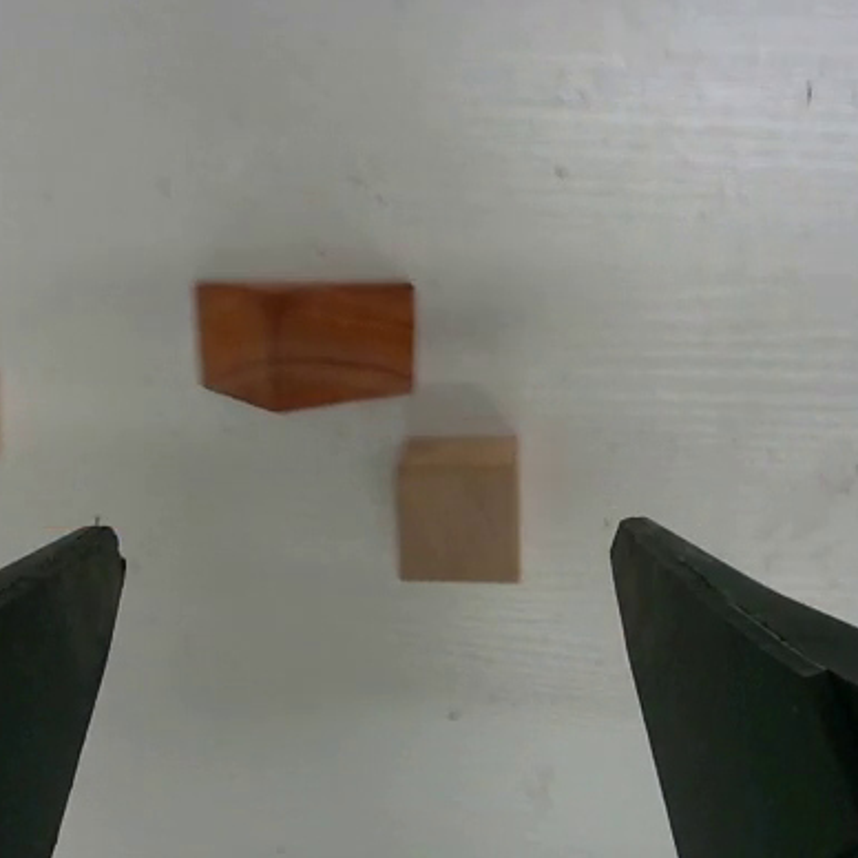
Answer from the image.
The real-world length of the reddish-brown wood block at (286, 348) comes to approximately 2.3 inches.
The reddish-brown wood block at (286, 348) has a width of 1.2 inches.
The depth of the small tan cube at (458, 485) is 8.3 inches.
